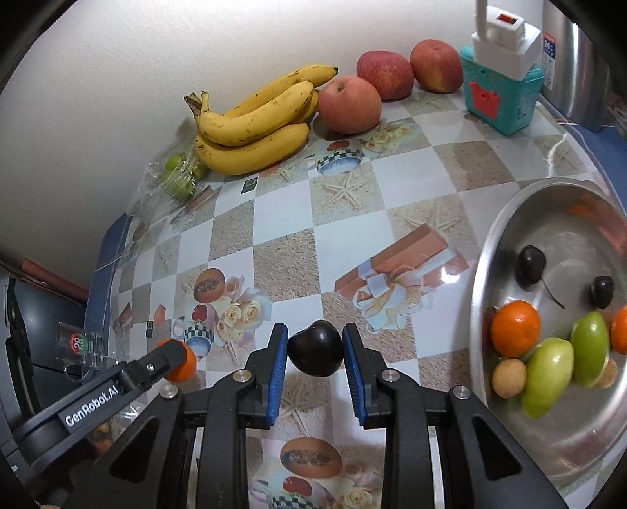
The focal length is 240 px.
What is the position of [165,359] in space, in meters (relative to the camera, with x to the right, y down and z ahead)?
(-0.095, 0.059, 0.128)

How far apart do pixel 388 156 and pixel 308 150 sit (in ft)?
0.319

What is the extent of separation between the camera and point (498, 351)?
110 millimetres

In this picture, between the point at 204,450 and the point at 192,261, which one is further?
the point at 192,261

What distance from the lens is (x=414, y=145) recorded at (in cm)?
20.0

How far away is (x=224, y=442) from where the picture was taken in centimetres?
4.7

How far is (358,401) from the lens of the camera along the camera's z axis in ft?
0.229

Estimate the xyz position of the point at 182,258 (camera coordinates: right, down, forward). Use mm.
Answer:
(-170, -15, 283)

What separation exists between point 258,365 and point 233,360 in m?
0.135

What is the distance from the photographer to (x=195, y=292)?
0.829 ft

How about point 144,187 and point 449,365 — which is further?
point 144,187

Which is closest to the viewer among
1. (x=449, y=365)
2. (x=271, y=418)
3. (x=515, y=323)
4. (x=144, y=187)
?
(x=271, y=418)

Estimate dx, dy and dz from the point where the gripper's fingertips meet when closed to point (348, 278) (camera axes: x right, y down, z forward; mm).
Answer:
(27, -29, 55)

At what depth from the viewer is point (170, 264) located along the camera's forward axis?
29.0 centimetres

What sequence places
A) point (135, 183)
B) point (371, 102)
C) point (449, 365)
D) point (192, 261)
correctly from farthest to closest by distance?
point (135, 183), point (192, 261), point (371, 102), point (449, 365)

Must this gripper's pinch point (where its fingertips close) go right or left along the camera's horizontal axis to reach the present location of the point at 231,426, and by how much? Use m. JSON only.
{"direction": "left", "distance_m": 0.023}

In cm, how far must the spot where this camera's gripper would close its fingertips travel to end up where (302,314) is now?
6.2

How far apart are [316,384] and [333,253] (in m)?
0.105

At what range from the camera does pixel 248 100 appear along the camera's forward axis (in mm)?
247

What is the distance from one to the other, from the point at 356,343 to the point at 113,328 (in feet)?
1.512

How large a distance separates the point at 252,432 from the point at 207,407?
0.145 m

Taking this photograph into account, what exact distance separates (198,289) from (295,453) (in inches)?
7.79

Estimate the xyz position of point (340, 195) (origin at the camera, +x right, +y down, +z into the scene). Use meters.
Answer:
(0.026, -0.068, 0.213)

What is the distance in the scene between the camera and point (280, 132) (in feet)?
0.792

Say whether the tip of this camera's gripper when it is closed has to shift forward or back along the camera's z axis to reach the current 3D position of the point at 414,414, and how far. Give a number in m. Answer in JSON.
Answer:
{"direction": "back", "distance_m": 0.073}

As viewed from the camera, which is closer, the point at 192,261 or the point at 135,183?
the point at 192,261

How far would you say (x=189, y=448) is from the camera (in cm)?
5.4
